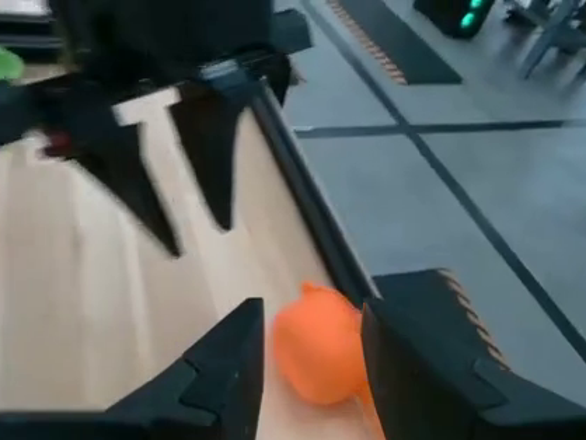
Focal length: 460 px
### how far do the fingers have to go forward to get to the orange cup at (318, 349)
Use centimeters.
Estimated 13.7 cm.

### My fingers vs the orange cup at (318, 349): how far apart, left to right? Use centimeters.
It comes to 1.7 cm right.

